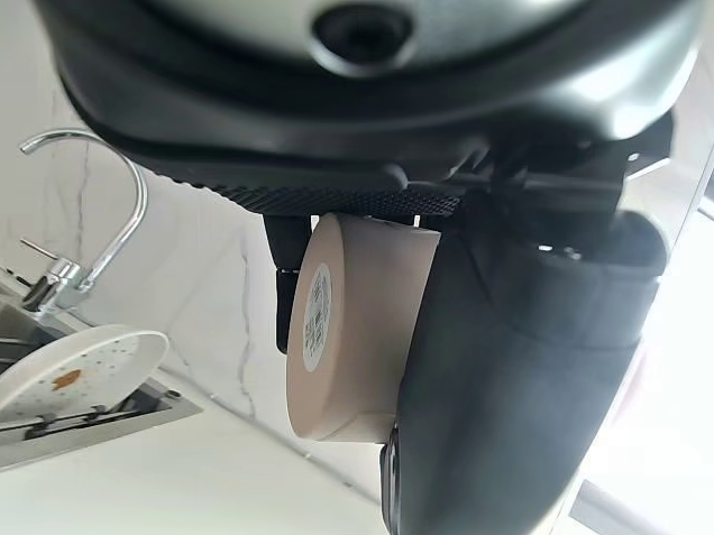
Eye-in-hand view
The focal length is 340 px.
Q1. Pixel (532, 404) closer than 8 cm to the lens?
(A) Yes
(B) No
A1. (A)

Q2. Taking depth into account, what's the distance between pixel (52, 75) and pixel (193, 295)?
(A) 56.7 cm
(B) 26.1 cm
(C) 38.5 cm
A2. (A)

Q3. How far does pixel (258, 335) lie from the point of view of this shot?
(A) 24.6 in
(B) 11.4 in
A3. (A)

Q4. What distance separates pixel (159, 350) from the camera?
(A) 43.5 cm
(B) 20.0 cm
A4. (A)

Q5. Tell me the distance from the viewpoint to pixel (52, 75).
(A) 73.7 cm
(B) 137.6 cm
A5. (A)

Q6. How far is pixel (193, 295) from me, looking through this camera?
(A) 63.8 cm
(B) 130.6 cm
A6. (A)

